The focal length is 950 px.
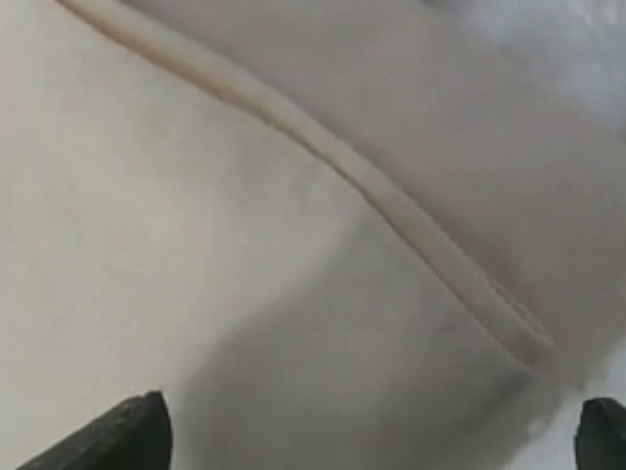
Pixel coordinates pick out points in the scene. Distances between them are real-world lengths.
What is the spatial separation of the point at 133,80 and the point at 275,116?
0.084 ft

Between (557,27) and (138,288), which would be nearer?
(138,288)

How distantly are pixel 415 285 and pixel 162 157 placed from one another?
4.8 cm

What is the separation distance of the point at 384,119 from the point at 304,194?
20 mm

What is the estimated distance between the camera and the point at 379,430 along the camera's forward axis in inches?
6.46

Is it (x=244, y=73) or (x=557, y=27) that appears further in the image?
(x=557, y=27)

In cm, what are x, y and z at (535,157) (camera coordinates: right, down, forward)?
(3.9, -1.3, 16.4)

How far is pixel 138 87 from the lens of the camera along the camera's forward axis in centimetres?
16.6

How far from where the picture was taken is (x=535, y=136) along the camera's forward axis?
165 millimetres

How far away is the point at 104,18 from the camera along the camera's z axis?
0.552 ft

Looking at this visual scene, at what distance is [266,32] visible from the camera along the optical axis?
170 mm

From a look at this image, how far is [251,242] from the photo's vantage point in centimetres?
16.2

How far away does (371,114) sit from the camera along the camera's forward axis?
0.538 ft

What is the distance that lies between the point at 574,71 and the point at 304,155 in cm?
7.8

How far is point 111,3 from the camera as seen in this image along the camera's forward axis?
16.8cm

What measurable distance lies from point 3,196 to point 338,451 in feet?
0.256

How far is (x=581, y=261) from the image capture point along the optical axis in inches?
6.32

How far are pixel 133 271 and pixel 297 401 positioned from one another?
0.037 metres

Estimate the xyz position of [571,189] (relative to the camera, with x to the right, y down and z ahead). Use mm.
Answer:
(45, -8, 162)

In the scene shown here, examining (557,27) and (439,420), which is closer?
(439,420)

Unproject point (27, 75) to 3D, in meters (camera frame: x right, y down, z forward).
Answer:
(-0.050, -0.028, 0.175)
